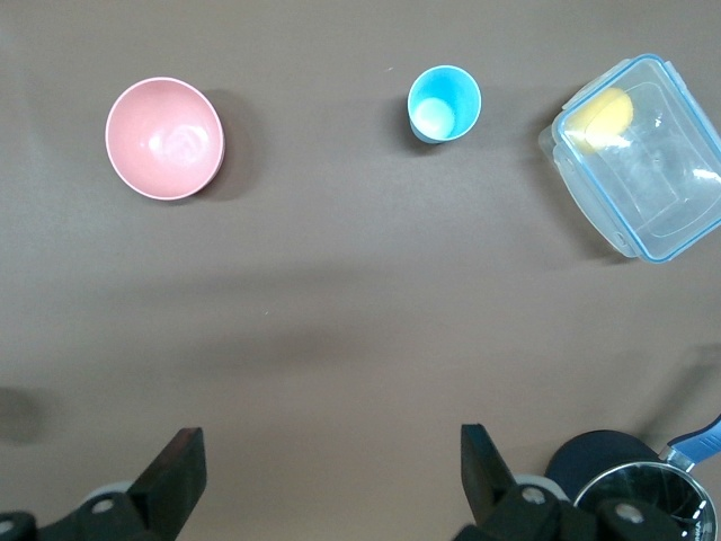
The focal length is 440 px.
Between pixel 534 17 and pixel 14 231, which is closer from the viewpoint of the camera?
pixel 534 17

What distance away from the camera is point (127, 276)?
0.56 m

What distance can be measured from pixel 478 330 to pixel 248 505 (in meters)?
0.39

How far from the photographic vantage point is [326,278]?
556 millimetres

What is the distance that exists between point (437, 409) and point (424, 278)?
176 mm

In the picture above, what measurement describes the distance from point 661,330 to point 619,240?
6.65 inches

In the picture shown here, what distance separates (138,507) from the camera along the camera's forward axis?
0.359 ft

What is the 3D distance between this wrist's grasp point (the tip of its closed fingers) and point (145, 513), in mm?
70

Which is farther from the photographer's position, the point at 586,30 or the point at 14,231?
the point at 14,231

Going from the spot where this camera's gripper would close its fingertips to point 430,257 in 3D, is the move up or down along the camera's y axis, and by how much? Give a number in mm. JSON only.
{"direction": "up", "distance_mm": 78}

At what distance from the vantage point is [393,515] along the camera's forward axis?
59.5cm

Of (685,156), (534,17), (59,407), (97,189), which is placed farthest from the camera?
(59,407)

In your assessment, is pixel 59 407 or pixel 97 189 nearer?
pixel 97 189

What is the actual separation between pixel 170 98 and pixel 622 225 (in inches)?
20.73

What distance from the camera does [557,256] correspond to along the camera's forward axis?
54.8 centimetres

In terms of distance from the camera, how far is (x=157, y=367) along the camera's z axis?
0.57 meters

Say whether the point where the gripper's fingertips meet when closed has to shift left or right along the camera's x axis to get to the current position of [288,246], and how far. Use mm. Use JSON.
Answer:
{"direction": "left", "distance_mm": 83}

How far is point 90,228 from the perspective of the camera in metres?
0.55

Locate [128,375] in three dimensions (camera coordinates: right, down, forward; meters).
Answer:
(-0.312, 0.138, 0.576)

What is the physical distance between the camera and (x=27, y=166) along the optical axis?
0.55 metres

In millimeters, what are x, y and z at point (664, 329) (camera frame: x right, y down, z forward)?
(388, 74, 557)

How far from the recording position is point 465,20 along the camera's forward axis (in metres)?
0.52

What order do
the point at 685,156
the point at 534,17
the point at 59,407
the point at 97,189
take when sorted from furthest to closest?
the point at 59,407 → the point at 97,189 → the point at 534,17 → the point at 685,156

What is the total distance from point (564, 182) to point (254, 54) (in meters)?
0.41

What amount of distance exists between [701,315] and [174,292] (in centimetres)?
67.9

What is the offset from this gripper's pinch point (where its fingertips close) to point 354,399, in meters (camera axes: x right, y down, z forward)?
(-0.001, 0.108, 0.411)

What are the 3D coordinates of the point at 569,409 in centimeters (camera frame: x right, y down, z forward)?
(27.2, 18.2, 57.2)
